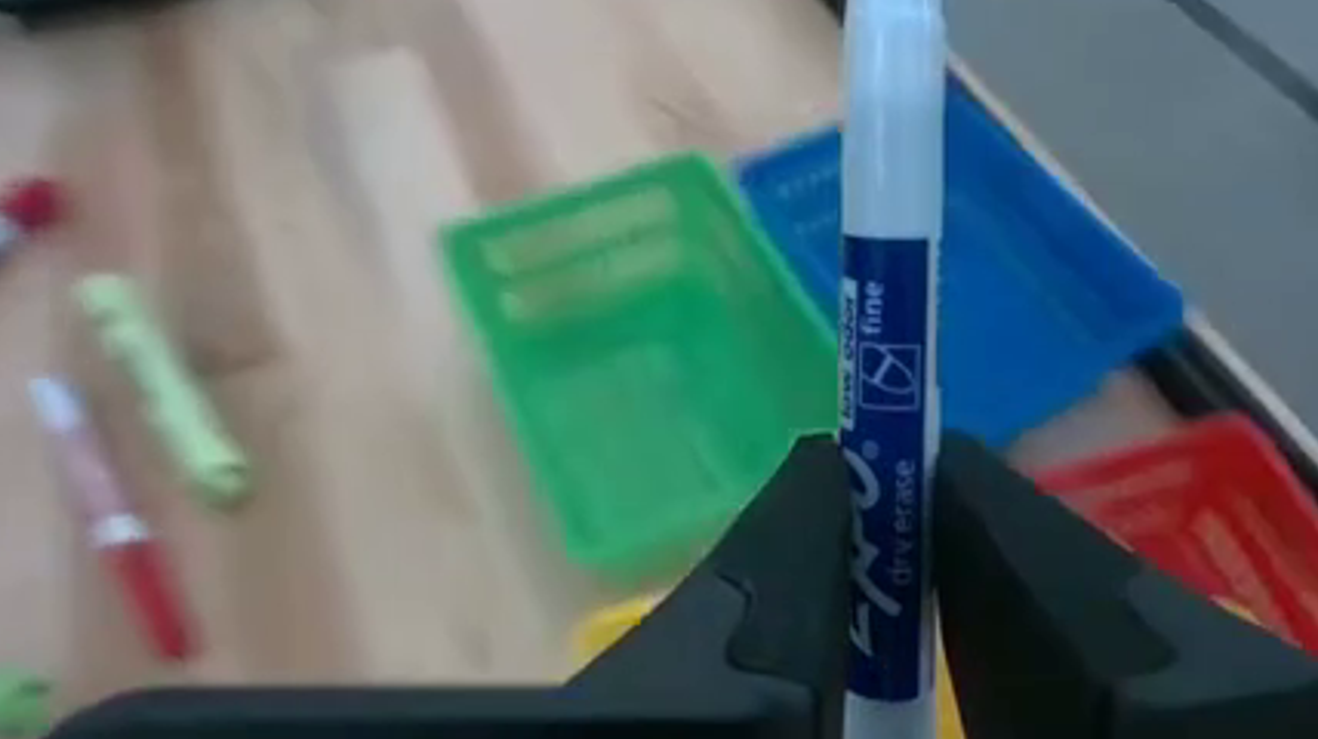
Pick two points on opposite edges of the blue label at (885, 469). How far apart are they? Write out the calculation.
Physical size: about 4.6 cm
Edge pixels: (885, 241), (885, 697)
Size in pixels = 697 - 241 = 456 px
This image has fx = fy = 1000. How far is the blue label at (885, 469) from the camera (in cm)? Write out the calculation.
Depth = focal length * physical size / size in pixels = 1000 * 4.6 / 456 = 10.1 cm
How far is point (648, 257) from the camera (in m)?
0.422
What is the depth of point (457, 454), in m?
0.378
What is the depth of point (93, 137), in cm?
47.4
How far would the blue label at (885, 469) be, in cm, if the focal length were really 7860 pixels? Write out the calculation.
Depth = focal length * physical size / size in pixels = 7860 * 4.6 / 456 = 79.3 cm
